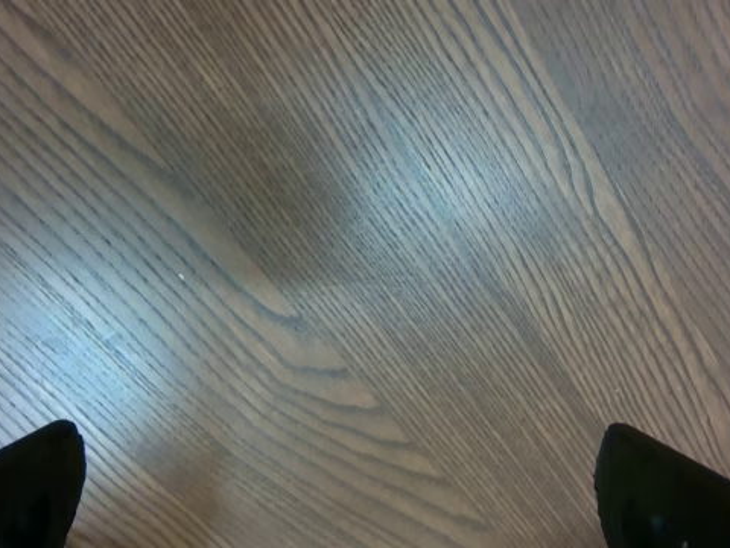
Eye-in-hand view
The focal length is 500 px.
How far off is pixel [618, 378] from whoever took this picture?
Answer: ~288 mm
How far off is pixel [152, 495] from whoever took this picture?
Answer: ~264 mm
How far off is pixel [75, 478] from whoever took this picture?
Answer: ~83 mm
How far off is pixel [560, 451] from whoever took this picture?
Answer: ~297 mm
